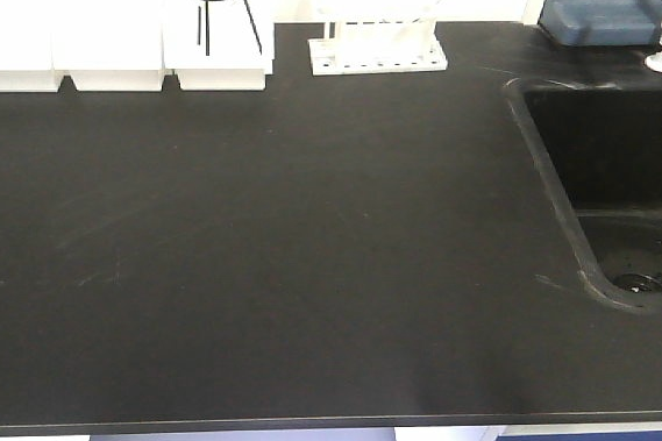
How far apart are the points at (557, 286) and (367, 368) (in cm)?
24.9
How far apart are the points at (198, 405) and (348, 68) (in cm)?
61.0
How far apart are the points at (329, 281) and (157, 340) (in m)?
0.202
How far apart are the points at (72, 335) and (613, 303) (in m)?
0.594
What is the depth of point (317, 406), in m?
0.553
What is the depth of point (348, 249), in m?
0.683
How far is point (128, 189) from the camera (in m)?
0.756
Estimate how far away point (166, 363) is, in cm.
58.6
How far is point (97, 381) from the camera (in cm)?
57.5
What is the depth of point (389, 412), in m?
0.551
